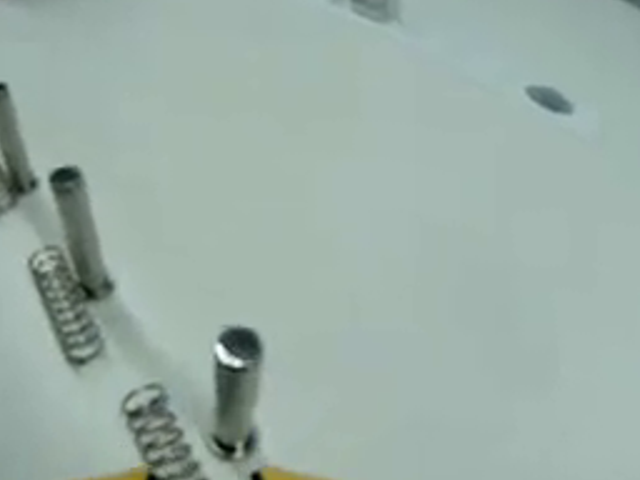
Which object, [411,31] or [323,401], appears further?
[411,31]

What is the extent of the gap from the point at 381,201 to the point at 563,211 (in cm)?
10.8

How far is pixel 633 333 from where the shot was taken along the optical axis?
0.705ft

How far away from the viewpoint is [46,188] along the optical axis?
230 mm

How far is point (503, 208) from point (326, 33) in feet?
0.698

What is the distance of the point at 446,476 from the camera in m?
0.161

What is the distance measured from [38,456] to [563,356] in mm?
202

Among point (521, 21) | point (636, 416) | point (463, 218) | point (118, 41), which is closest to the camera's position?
point (636, 416)

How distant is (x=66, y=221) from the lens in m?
0.162

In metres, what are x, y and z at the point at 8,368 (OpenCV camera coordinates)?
(-0.109, 0.048, 0.161)

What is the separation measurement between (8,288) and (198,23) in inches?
10.95

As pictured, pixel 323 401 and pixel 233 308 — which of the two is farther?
pixel 233 308

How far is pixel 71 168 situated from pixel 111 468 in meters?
0.099

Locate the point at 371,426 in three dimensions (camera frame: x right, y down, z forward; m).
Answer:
(0.019, 0.063, 0.171)

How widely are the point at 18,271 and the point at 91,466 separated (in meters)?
0.094

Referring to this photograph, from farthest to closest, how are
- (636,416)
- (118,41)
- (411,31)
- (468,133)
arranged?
(411,31) > (118,41) > (468,133) > (636,416)

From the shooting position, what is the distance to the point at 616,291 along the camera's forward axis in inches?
9.15

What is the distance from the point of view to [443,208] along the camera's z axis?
0.840 feet

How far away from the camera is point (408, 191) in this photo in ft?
0.859

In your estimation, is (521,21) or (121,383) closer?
(121,383)

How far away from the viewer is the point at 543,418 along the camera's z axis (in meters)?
0.180

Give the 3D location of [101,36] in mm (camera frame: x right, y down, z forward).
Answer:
(-162, -158, 357)

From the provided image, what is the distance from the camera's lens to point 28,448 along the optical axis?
0.143 m
